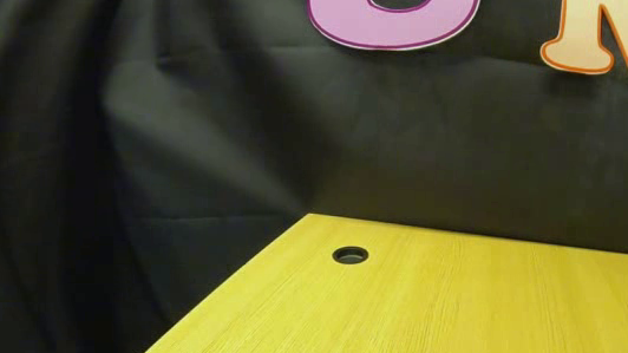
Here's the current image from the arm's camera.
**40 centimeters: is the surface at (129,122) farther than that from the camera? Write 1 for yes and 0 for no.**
1

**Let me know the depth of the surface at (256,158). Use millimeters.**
Approximately 695 millimeters

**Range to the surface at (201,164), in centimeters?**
Approximately 71.3 centimeters

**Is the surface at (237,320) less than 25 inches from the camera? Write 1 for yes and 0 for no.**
1

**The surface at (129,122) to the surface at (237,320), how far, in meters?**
Approximately 0.543 meters

